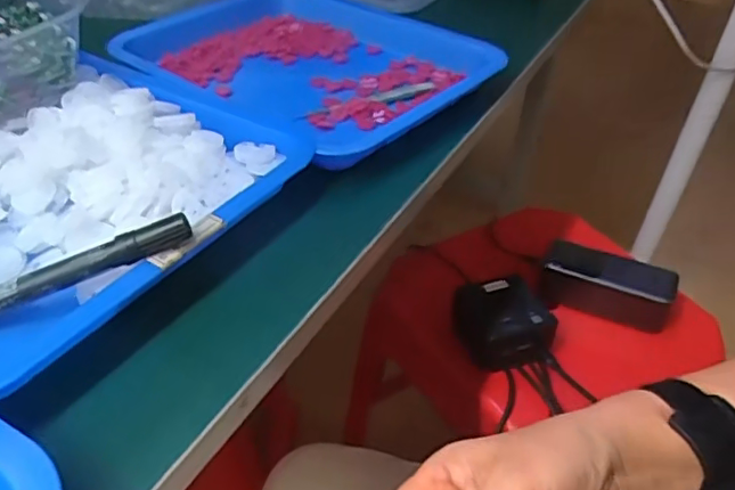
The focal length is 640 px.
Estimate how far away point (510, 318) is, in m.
0.617
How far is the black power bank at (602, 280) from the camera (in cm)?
68.5
